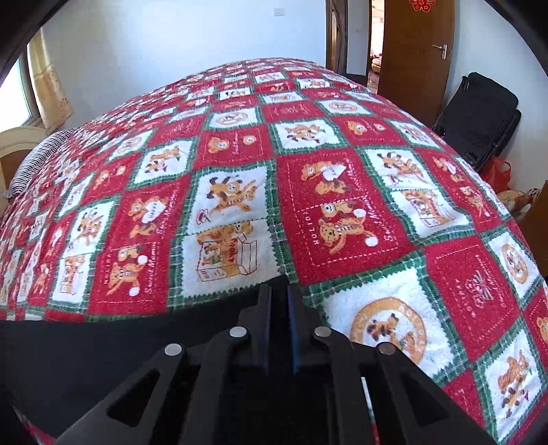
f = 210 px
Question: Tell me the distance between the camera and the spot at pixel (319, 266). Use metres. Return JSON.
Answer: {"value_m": 0.146}

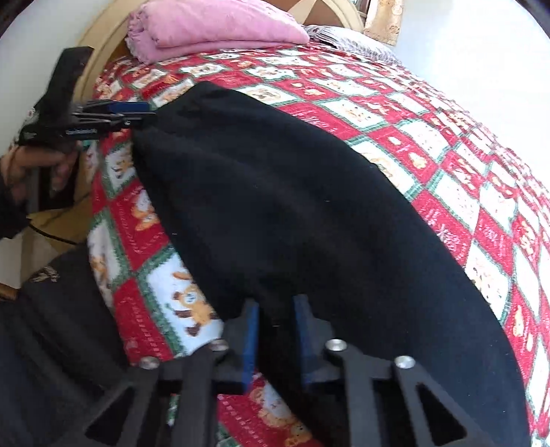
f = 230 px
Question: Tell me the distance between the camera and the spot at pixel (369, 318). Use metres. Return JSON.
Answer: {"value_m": 0.121}

